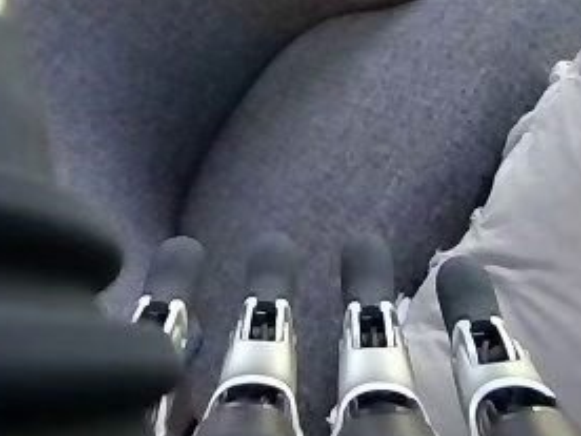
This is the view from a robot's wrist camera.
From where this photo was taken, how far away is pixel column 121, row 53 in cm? 94.5
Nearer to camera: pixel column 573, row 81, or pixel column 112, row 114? pixel column 573, row 81
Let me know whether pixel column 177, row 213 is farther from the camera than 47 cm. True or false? true
